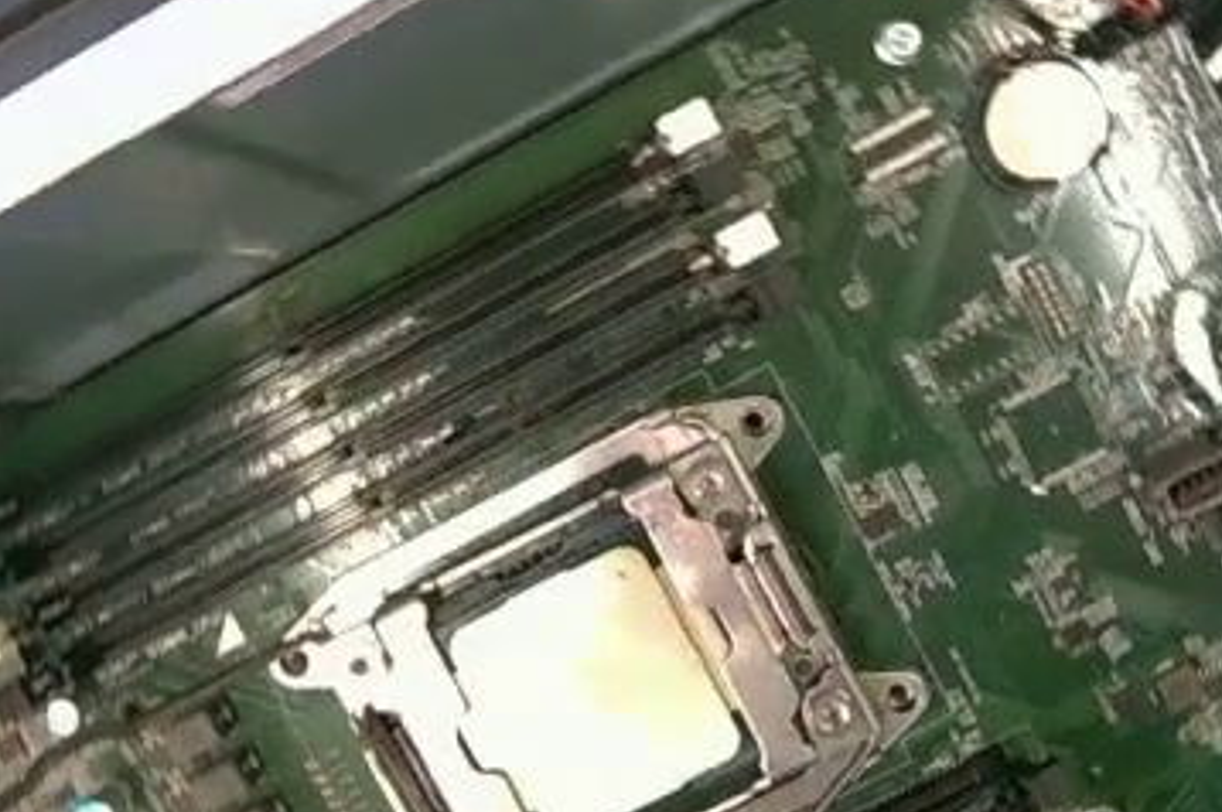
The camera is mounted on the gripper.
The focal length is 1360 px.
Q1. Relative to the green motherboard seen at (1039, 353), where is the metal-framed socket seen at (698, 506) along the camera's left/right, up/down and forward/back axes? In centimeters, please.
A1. 6.0 cm to the left / 2.7 cm down / 0.1 cm back

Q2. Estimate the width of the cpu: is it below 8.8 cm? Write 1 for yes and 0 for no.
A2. 1

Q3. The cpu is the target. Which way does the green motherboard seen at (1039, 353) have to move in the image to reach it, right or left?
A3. left

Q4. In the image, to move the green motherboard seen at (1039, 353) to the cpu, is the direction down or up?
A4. down

